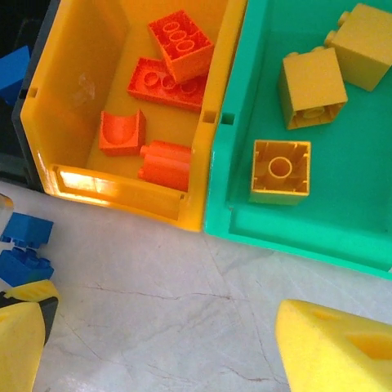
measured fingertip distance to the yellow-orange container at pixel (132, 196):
4.9 inches
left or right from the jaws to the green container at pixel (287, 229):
right
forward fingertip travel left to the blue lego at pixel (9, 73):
8.7 inches
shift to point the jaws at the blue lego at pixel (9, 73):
left: 4.9 inches; up: 1.8 inches
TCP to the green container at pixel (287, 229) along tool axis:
3.4 inches
